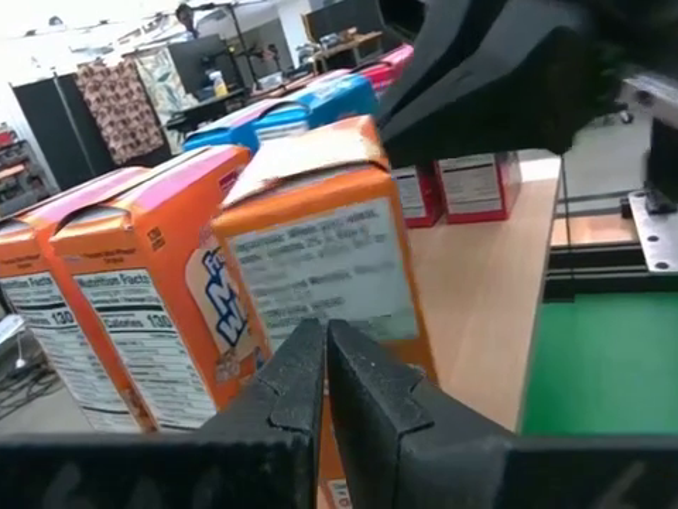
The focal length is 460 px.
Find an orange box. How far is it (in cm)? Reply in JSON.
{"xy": [308, 225], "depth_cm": 9.7}
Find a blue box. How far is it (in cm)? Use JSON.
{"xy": [332, 99], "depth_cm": 24.2}
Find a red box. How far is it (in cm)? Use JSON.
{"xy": [417, 185], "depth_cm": 33.1}
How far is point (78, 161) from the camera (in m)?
4.946
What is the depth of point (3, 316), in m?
3.387
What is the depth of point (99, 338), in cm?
18.4
